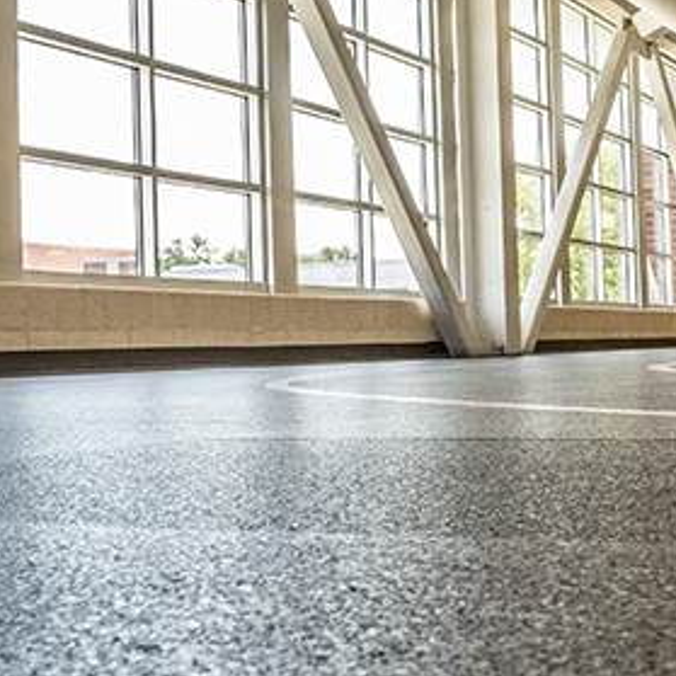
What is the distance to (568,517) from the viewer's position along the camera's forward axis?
2.24m

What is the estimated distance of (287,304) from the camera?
17014mm

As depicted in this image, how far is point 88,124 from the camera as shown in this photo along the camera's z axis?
14.6m

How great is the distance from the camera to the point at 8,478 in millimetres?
2967

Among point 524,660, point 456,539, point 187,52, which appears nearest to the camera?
point 524,660

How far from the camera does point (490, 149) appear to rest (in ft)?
68.5

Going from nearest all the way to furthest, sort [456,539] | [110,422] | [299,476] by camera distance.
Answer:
[456,539]
[299,476]
[110,422]

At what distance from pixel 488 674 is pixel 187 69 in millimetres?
15281

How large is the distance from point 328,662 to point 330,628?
16cm

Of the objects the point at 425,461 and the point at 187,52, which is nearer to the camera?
the point at 425,461

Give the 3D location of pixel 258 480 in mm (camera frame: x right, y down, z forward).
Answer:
(-167, 299, 2877)

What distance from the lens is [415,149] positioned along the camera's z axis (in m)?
20.6

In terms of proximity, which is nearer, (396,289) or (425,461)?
(425,461)

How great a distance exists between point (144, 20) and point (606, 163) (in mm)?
13633

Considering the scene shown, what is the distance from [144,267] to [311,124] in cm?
408

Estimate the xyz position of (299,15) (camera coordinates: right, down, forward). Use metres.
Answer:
(-0.45, -3.68, 16.06)

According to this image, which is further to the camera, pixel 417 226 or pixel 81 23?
pixel 417 226

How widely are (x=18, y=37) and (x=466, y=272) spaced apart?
925 centimetres

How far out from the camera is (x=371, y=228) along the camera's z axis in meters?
19.5

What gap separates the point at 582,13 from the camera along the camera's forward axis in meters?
26.8

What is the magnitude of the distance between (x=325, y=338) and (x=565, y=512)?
15.5m

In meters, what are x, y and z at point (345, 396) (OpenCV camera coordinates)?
(0.03, 0.30, 7.07)

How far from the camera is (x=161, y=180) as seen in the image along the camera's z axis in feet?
50.9
